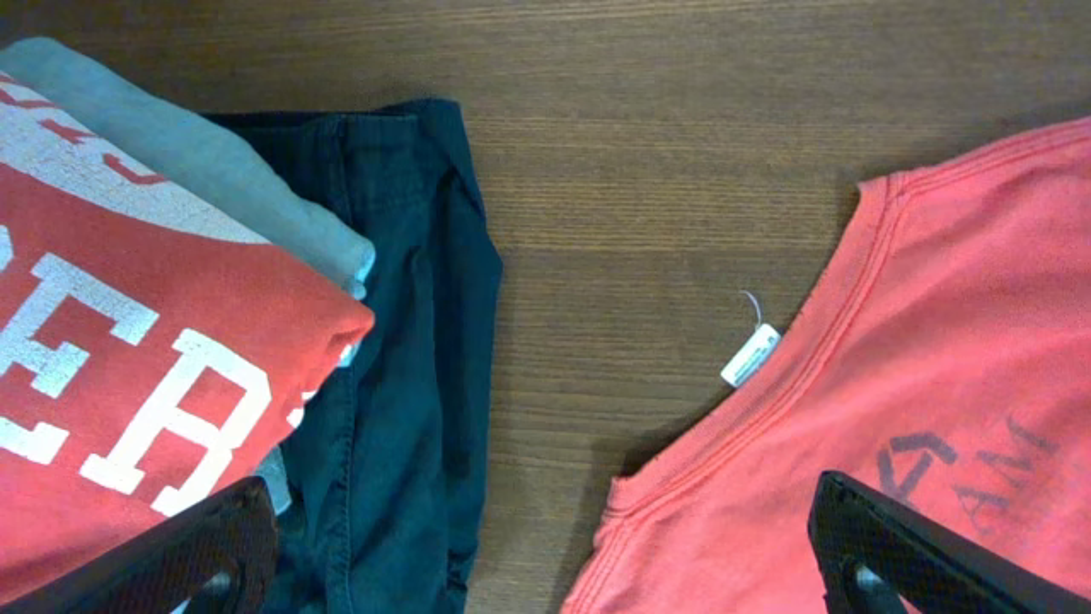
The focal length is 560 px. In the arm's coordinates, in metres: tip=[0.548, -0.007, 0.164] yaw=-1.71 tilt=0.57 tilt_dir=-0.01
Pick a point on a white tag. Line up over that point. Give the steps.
White tag: pixel (759, 347)
Spot straight below the gripper: (573, 419)
Error right in the picture ≈ 0.088 m
Error up in the picture ≈ 0.035 m
Picture right, in the arm's axes = (cos(yaw), sin(yaw)) = (cos(-1.71), sin(-1.71)) = (-0.139, -0.990)
Picture up, in the arm's axes = (-sin(yaw), cos(yaw)) = (0.990, -0.139)
Move = error right × picture right + error up × picture up = 0.088 × (-0.139, -0.990) + 0.035 × (0.990, -0.139) = (0.022, -0.092) m
New position = tip + move = (0.548, -0.007) + (0.022, -0.092) = (0.570, -0.099) m
Length of the move = √(0.022² + (-0.092)²) = 0.095 m
Lined up before the move (within 0.02 m)? 0.095 ≥ 0.02, so no
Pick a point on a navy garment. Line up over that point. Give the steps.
Navy garment: pixel (384, 451)
Spot straight below the gripper: (573, 419)
Error right in the picture ≈ -0.078 m
Error up in the picture ≈ -0.012 m
Picture right, in the arm's axes = (cos(yaw), sin(yaw)) = (cos(-1.71), sin(-1.71)) = (-0.139, -0.990)
Picture up, in the arm's axes = (-sin(yaw), cos(yaw)) = (0.990, -0.139)
Move = error right × picture right + error up × picture up = -0.078 × (-0.139, -0.990) + (-0.012) × (0.990, -0.139) = (-0.001, 0.079) m
New position = tip + move = (0.548, -0.007) + (-0.001, 0.079) = (0.547, 0.072) m
Length of the move = √((-0.001)² + 0.079²) = 0.079 m
Lined up before the move (within 0.02 m)? 0.079 ≥ 0.02, so no
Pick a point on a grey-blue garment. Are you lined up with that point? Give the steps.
Grey-blue garment: pixel (164, 135)
Spot straight below the gripper: (573, 419)
Error right in the picture ≈ -0.154 m
Error up in the picture ≈ 0.110 m
Picture right, in the arm's axes = (cos(yaw), sin(yaw)) = (cos(-1.71), sin(-1.71)) = (-0.139, -0.990)
Picture up, in the arm's axes = (-sin(yaw), cos(yaw)) = (0.990, -0.139)
Move = error right × picture right + error up × picture up = -0.154 × (-0.139, -0.990) + 0.110 × (0.990, -0.139) = (0.130, 0.137) m
New position = tip + move = (0.548, -0.007) + (0.130, 0.137) = (0.678, 0.130) m
Length of the move = √(0.130² + 0.137²) = 0.189 m
Lined up (within 0.02 m)? 0.189 ≥ 0.02, so no
